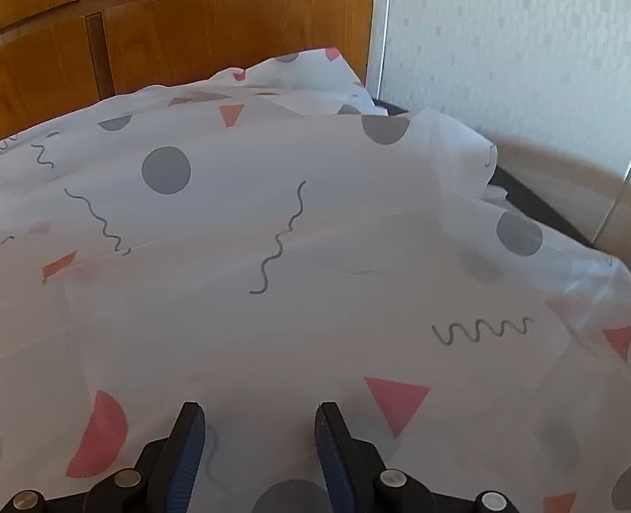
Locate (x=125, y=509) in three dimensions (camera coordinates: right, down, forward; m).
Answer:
(-0.038, 0.052, 0.050)

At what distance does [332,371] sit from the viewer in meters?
0.138

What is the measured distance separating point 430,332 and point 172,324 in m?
0.121

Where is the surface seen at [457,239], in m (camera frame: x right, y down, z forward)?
(0.093, -0.014, 0.215)

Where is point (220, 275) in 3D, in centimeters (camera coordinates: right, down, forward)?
(-4.7, 0.9, 17.1)

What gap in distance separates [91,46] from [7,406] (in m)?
0.387

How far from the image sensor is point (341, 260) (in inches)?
7.43

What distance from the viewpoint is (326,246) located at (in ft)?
0.638

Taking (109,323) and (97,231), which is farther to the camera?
(97,231)

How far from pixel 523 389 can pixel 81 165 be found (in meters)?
0.337

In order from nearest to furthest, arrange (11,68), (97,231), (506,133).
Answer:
(97,231) < (11,68) < (506,133)

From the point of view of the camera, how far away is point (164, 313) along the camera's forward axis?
15.0cm

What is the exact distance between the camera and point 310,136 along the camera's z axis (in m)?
0.202

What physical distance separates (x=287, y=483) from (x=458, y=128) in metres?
0.230

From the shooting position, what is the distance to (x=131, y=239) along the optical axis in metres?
0.188

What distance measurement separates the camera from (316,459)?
0.356 feet

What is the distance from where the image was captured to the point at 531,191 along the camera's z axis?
1.092 ft

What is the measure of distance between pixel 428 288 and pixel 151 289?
0.144 m

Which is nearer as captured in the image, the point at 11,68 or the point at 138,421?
the point at 138,421

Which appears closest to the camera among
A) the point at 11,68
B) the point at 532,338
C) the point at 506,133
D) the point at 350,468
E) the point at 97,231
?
the point at 350,468

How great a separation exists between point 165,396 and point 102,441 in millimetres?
32

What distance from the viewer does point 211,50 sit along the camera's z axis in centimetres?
37.9

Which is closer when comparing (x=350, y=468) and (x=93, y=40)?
(x=350, y=468)
